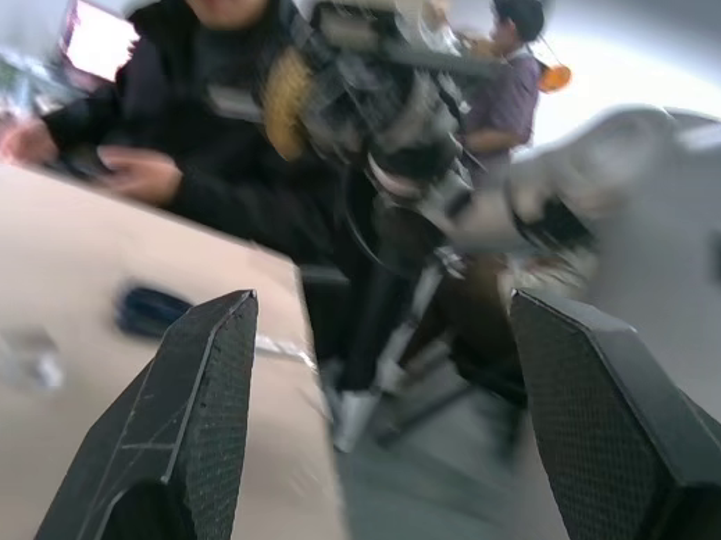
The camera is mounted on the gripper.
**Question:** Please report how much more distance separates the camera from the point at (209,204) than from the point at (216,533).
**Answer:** Around 75.1 centimeters, I think.

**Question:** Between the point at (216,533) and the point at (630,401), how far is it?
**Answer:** The distance is about 5.4 centimeters.

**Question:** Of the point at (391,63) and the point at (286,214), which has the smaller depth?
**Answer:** The point at (391,63).

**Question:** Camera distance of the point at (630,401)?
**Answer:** It's 6.6 centimeters away.

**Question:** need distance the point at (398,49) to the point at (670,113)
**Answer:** Around 16.0 centimeters, point to point.

